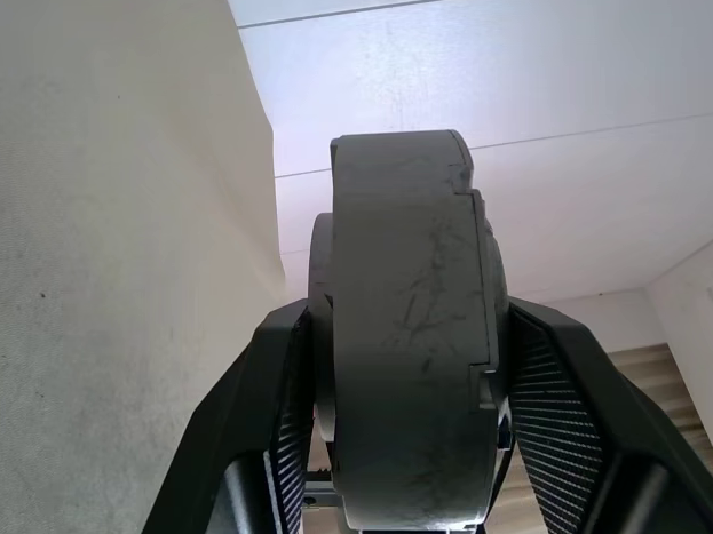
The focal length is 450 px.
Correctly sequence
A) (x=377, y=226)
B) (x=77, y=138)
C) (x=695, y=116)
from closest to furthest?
(x=377, y=226)
(x=77, y=138)
(x=695, y=116)

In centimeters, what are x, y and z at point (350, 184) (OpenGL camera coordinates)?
(-0.1, 1.7, -9.4)

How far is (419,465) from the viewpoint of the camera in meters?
0.08

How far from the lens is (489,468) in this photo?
82mm

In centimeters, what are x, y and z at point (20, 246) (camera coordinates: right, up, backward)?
(-14.6, 0.9, -19.3)

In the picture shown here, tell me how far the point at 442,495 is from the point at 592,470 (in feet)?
0.10

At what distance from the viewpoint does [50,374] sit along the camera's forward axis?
0.657 feet

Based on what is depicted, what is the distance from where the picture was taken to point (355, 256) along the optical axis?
0.09 m

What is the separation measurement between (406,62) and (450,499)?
80.4 centimetres

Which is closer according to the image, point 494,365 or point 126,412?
point 494,365

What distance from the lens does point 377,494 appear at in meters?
0.09

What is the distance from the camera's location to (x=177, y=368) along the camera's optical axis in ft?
1.07

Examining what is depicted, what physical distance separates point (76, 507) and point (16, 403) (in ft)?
0.20

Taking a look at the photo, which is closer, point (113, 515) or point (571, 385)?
point (571, 385)

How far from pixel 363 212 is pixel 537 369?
0.04 m

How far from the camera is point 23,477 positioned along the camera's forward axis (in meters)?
0.18

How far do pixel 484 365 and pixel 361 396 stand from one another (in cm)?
2.2

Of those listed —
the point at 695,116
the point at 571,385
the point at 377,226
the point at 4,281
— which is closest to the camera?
the point at 571,385

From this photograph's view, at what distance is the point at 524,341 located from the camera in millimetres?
83

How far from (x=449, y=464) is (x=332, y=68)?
2.614 feet

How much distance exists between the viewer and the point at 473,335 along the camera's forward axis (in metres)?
0.08

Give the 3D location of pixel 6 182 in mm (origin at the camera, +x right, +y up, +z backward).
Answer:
(-150, 36, -191)
